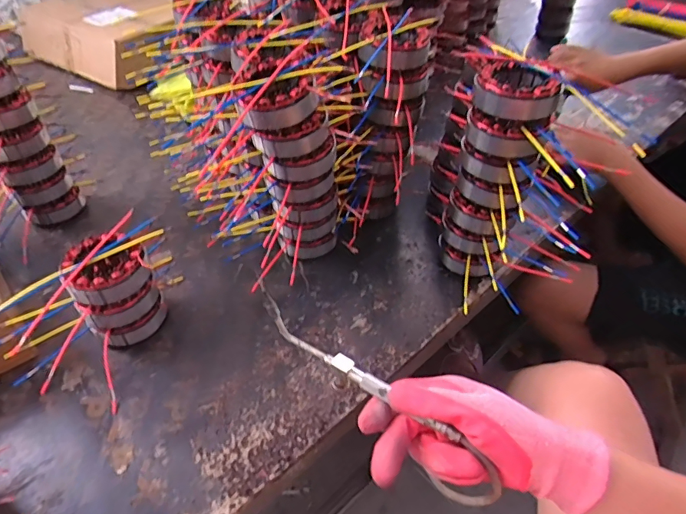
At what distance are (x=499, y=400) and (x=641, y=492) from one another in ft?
0.383

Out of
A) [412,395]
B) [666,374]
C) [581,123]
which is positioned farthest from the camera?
[666,374]

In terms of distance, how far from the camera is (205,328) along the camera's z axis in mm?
565

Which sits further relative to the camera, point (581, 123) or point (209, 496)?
point (581, 123)

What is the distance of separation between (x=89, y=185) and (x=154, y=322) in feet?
1.086

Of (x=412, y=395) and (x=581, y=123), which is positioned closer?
(x=412, y=395)

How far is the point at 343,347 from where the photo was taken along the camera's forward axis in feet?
1.790

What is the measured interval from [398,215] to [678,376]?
0.735 metres

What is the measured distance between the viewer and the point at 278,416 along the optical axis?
1.591 feet

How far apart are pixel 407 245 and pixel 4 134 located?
0.574 metres

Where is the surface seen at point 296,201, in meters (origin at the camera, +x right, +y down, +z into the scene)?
(-0.058, -0.070, 0.564)

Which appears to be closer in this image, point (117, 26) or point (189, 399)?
point (189, 399)

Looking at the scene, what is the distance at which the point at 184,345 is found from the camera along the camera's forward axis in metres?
0.545

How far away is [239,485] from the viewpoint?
1.437 feet

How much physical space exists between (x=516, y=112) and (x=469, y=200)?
0.121 metres

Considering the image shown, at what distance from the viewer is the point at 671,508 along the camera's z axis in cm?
30.6

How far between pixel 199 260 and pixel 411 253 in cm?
30.8

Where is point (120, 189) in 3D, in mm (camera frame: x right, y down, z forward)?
(-376, -115, 764)

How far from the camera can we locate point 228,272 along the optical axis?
637mm

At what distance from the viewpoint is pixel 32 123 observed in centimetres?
62.1

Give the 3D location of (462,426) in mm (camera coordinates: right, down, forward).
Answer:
(79, 113, 300)

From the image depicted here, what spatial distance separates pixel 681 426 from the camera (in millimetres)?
1014

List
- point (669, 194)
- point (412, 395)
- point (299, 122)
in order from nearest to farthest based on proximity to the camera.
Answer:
1. point (412, 395)
2. point (299, 122)
3. point (669, 194)
